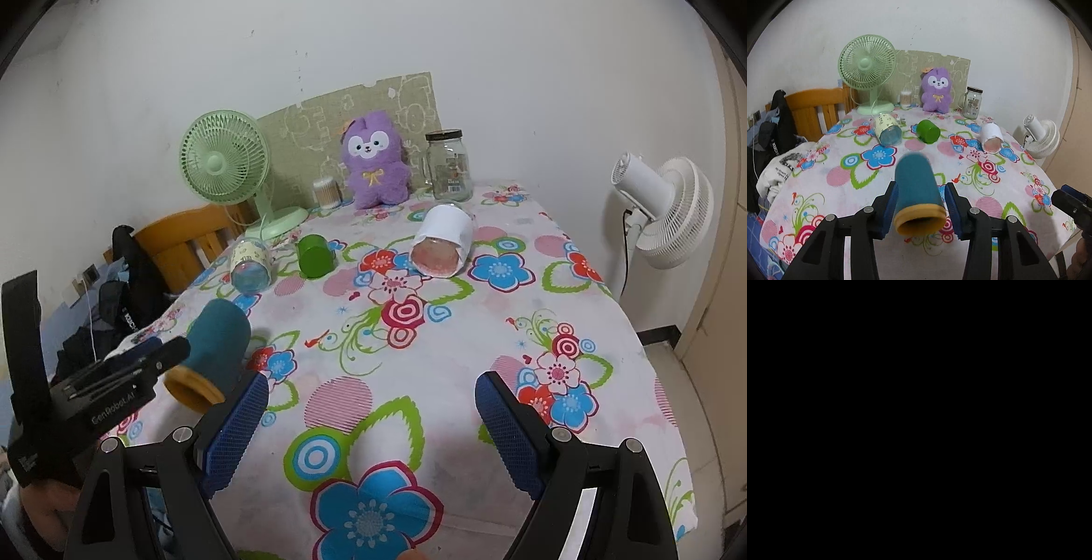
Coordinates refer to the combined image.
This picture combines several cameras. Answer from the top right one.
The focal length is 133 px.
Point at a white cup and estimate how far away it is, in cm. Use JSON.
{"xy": [991, 140], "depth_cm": 31.7}
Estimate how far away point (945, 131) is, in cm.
41.9
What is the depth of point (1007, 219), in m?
0.063
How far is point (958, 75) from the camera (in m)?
0.575
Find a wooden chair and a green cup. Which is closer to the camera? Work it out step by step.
Wooden chair: at (812, 105), depth ≈ 55.6 cm
Green cup: at (928, 131), depth ≈ 32.9 cm
Depths: 32.9 < 55.6
Closer to the camera: green cup
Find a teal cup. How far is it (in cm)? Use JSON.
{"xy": [917, 189], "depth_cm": 13.4}
